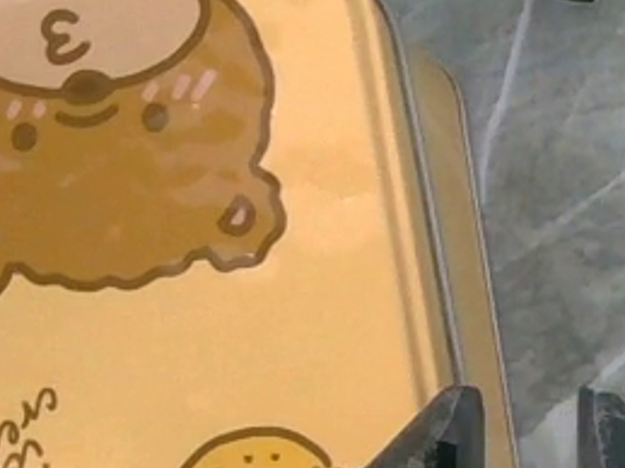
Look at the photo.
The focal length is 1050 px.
- Can you estimate how far point x=119, y=213 is from point x=32, y=126?
(a) 0.010m
(b) 0.005m
(c) 0.002m
(d) 0.020m
- (d)
- Can you estimate how far point x=191, y=464 is from point x=401, y=309?
(a) 0.040m
(b) 0.140m
(c) 0.075m
(d) 0.022m
- (a)
- Can you estimate how far point x=290, y=387 is from point x=440, y=92?
(a) 0.039m
(b) 0.066m
(c) 0.013m
(d) 0.023m
- (b)
- Find the distance between point x=522, y=223 and the camera.
(a) 0.036m
(b) 0.117m
(c) 0.065m
(d) 0.211m
- (d)
- Say whether point x=440, y=92 is located less than 0.4m from the camera that shot this.
(a) No
(b) Yes
- (b)
